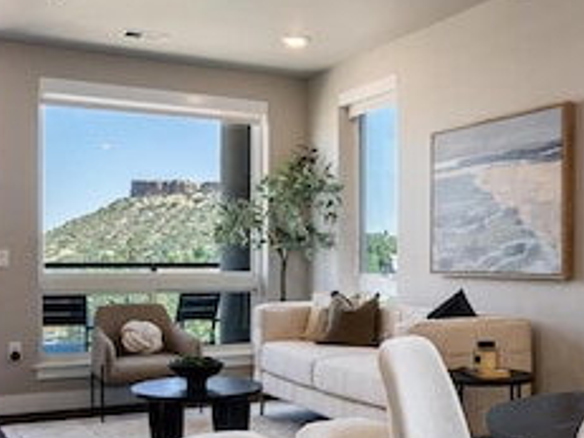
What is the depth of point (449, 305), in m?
4.61
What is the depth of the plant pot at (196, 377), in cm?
435.9
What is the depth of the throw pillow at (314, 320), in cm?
566.4
